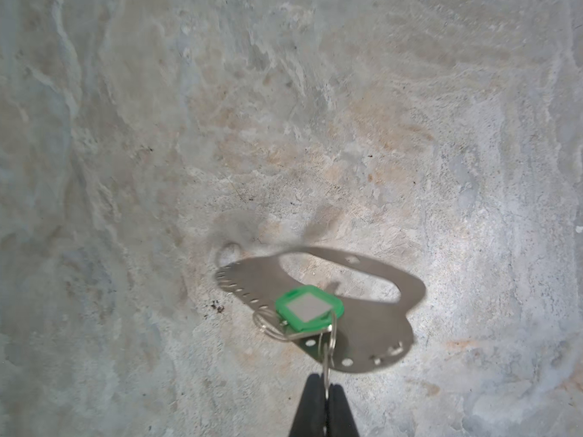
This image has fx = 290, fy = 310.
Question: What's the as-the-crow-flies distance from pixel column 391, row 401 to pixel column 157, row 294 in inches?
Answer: 8 in

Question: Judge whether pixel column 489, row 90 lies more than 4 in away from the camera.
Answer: yes

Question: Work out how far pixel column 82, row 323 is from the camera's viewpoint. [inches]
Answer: 10 in

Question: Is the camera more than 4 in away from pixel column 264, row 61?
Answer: yes

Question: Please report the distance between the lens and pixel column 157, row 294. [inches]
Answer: 10 in

